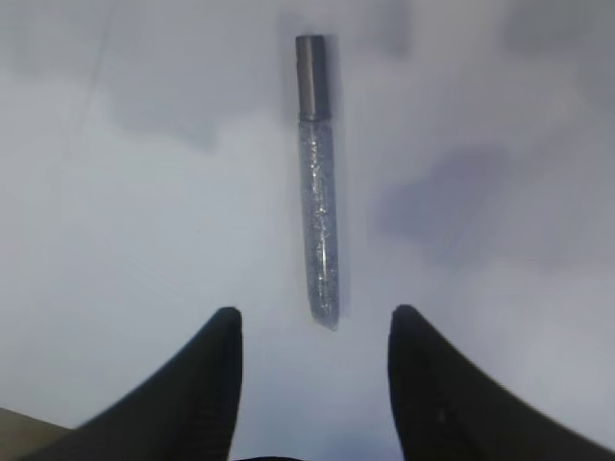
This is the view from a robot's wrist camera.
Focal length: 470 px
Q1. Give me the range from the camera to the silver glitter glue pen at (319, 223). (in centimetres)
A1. approx. 20.6 cm

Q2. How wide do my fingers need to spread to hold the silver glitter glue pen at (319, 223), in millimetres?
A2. approx. 14 mm

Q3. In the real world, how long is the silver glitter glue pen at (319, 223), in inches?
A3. approx. 5.1 in

